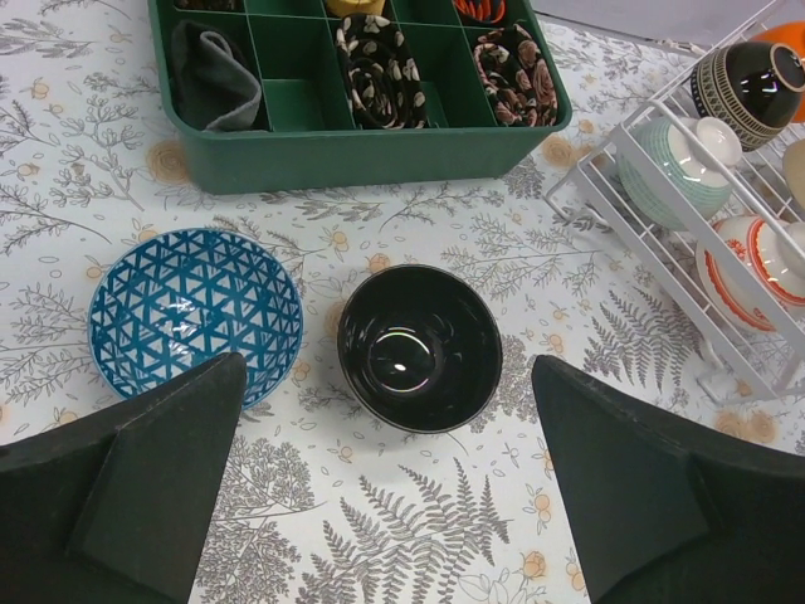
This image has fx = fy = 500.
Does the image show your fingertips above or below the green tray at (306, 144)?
Below.
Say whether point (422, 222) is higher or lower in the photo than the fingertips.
Higher.
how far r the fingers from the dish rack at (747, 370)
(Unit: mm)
Around 391 mm.
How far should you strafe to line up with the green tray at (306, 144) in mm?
Left 57 mm.
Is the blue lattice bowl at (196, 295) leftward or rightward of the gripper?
Left.
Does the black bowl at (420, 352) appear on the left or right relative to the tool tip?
Right.
